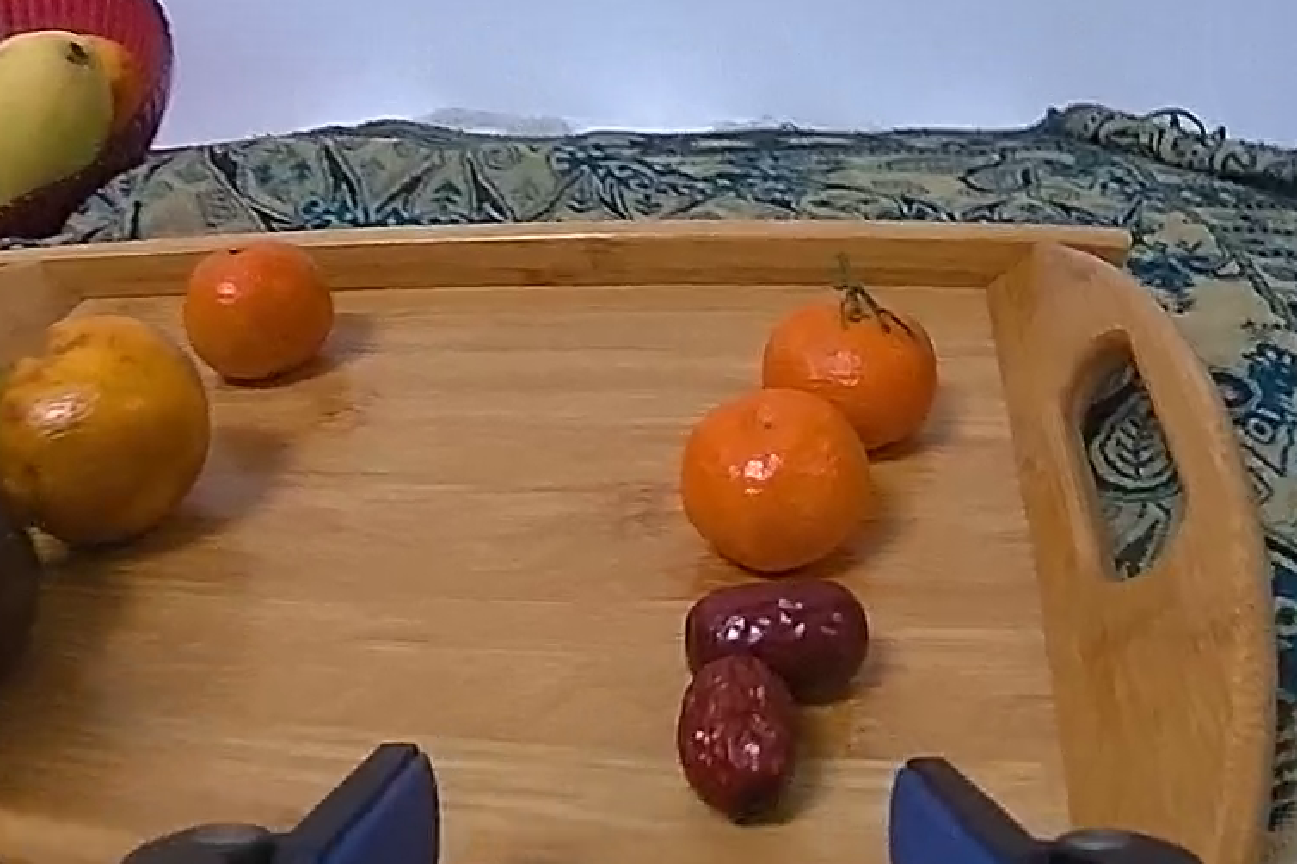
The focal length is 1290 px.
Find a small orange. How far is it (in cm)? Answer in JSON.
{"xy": [773, 465], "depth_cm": 24.0}
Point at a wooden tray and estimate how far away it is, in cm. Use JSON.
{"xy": [439, 543], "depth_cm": 26.8}
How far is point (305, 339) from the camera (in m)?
0.334
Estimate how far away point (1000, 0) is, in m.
0.647
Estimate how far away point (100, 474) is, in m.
0.253
